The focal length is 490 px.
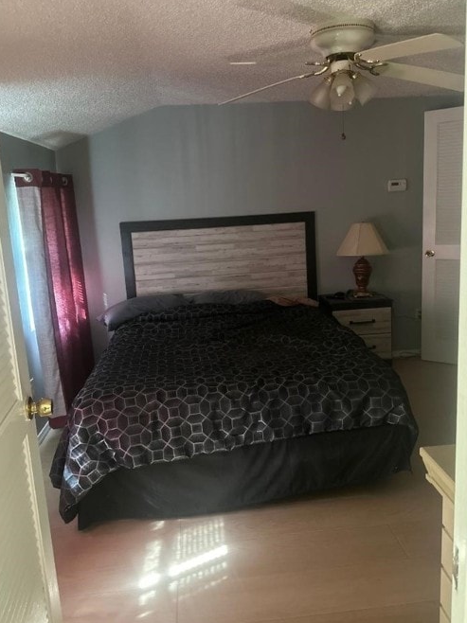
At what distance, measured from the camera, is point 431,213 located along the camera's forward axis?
158 inches

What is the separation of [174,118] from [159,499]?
9.82 ft

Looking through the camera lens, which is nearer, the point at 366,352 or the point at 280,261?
the point at 366,352

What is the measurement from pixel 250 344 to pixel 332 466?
923mm

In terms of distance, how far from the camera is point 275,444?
2.37 meters

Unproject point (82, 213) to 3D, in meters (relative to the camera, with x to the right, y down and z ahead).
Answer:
(-1.27, -0.83, 4.13)

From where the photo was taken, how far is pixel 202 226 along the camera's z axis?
4157 millimetres

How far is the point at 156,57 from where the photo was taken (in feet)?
8.40

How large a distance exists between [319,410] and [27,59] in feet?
6.54

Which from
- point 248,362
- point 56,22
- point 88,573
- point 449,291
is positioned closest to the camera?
point 56,22

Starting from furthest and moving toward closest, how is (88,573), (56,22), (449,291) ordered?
(449,291)
(88,573)
(56,22)

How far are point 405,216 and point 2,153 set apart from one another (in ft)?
10.5

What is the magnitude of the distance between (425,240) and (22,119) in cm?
313

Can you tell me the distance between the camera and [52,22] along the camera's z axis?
1.75 meters

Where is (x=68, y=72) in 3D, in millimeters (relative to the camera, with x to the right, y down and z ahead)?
(-791, -1149, 2339)

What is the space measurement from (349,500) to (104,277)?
2.73 meters

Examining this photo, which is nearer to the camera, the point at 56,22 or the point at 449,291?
the point at 56,22

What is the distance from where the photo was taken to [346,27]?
2.00 meters

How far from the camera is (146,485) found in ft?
7.69

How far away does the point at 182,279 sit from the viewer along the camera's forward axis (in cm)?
420

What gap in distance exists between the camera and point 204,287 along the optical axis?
423cm

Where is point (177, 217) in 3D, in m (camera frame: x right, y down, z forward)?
(-0.47, -0.80, 4.17)

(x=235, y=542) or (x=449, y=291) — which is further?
(x=449, y=291)
